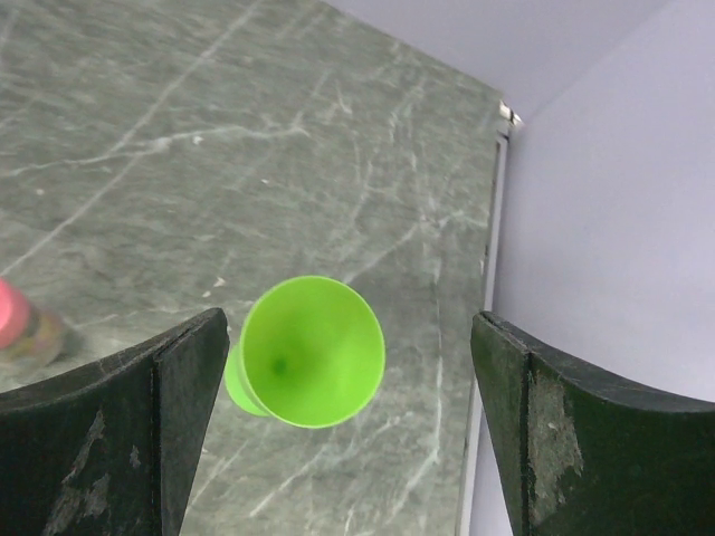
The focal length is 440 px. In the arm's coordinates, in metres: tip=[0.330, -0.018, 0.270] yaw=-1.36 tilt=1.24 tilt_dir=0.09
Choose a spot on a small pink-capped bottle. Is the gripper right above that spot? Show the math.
Small pink-capped bottle: at (34, 332)
Where the gripper would land: (266, 369)
Gap right in the picture ≈ -0.148 m
Gap up in the picture ≈ 0.013 m
Picture right, in the arm's axes = (cos(yaw), sin(yaw)) = (cos(-1.36), sin(-1.36)) = (0.209, -0.978)
Picture up, in the arm's axes = (-sin(yaw), cos(yaw)) = (0.978, 0.209)
Move = gap right · picture right + gap up · picture up = -0.148 · (0.209, -0.978) + 0.013 · (0.978, 0.209) = (-0.018, 0.147) m
Target = tip + move = (0.330, -0.018) + (-0.018, 0.147) = (0.312, 0.129) m
Length of the move = √((-0.018)² + 0.147²) = 0.148 m
Lined up (within 0.02 m)? 0.148 ≥ 0.02, so no
